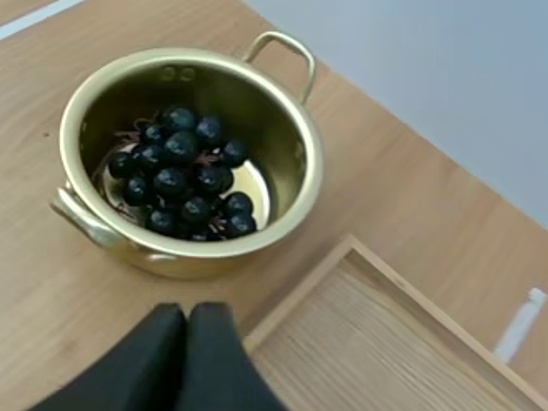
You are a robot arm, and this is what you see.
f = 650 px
Prompt: Check whether the gold-coloured pot measures more than 0.07 m from side to side. Write 1 for yes and 0 for no.
Response: 1

